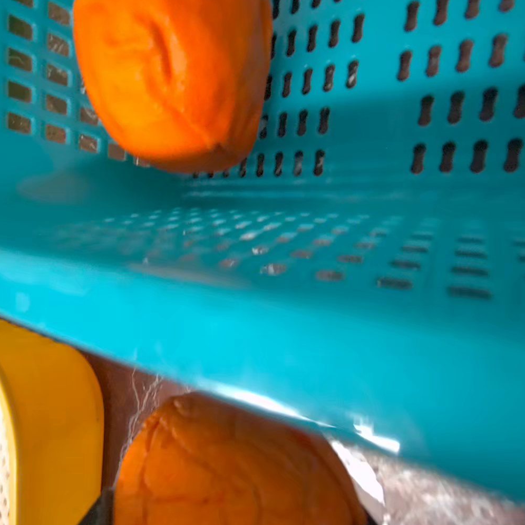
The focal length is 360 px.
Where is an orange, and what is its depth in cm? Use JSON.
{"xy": [173, 45], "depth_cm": 10.5}
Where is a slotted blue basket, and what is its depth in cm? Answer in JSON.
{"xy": [506, 170], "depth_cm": 11.5}
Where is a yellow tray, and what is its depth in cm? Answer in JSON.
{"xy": [42, 376], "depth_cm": 19.4}
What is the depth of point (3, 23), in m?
0.130
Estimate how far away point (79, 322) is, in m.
0.073
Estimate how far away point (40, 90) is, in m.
0.141
